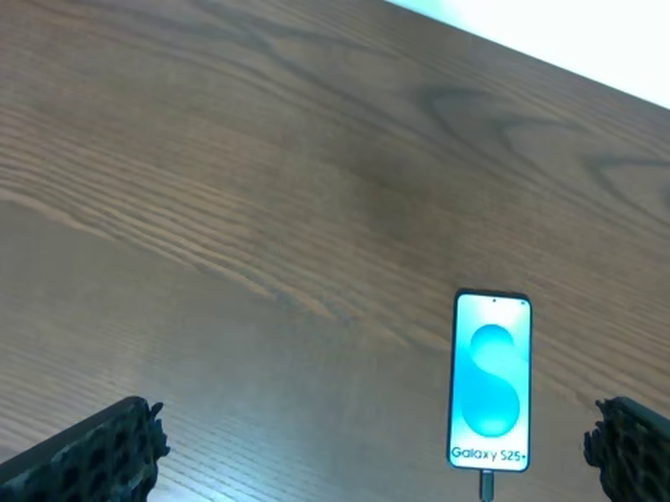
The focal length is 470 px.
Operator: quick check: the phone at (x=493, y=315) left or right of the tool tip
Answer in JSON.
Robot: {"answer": "right"}
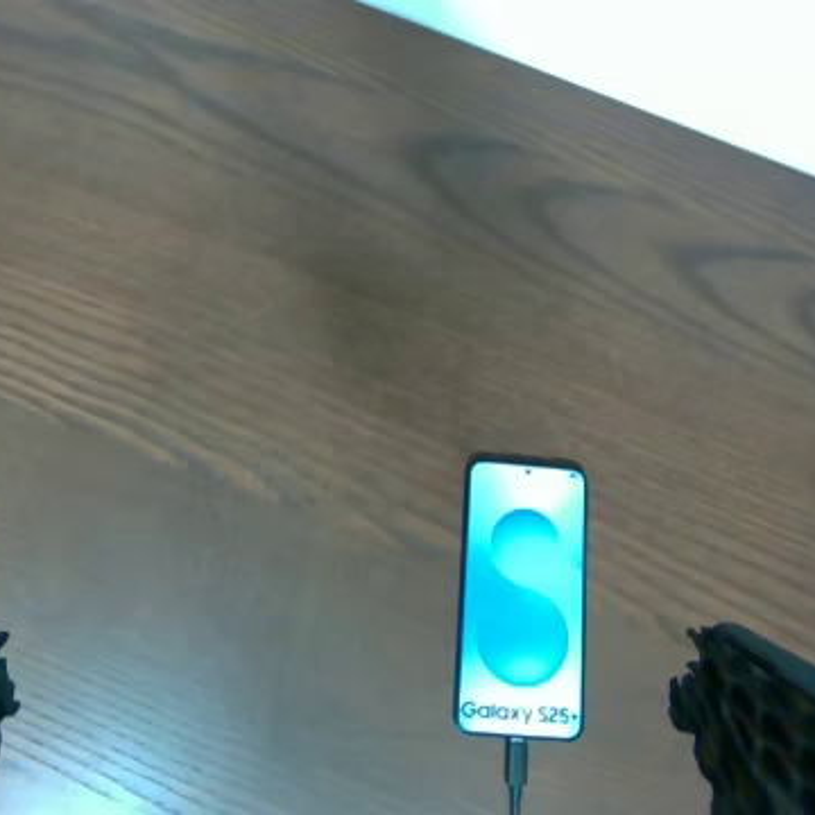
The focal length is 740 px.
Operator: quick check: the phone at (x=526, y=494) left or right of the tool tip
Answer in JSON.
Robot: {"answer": "right"}
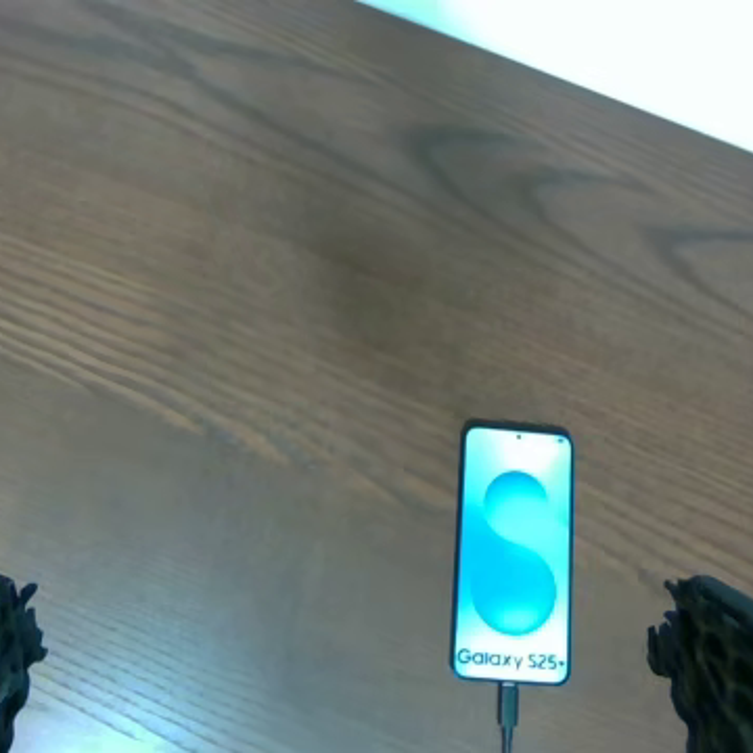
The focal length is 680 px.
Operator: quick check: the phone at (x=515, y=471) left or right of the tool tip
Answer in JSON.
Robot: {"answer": "right"}
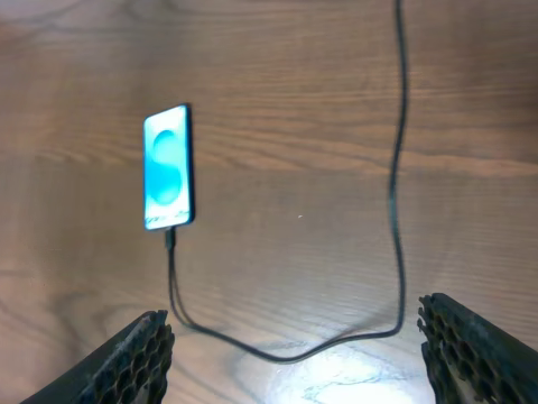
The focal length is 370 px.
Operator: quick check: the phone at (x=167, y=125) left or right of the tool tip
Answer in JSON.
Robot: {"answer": "left"}
